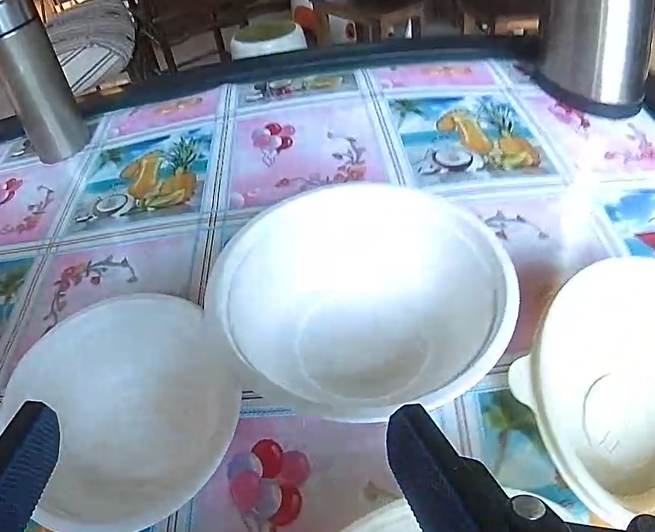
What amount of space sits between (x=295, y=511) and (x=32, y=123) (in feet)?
1.459

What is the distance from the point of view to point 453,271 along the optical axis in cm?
26.6

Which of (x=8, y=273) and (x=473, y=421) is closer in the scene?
(x=473, y=421)

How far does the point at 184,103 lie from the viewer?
0.486 meters

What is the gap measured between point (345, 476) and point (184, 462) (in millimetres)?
81

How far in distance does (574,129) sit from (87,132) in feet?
1.636

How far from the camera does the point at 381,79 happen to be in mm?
472

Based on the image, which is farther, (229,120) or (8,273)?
(229,120)

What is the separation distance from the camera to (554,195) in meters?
0.346

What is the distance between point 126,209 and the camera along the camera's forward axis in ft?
1.241

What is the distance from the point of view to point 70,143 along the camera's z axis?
1.472 feet

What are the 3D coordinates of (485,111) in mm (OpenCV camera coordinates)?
(155, -143, 428)

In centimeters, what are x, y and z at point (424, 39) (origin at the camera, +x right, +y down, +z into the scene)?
(13.0, -27.4, 54.2)

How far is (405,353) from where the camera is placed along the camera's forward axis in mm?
265

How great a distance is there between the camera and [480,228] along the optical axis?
0.253 meters

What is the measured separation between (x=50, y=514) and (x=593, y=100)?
0.531 metres

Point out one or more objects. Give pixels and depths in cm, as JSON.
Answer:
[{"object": "glossy cloth", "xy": [286, 176], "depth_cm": 38.4}]

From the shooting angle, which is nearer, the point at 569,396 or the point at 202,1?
the point at 569,396
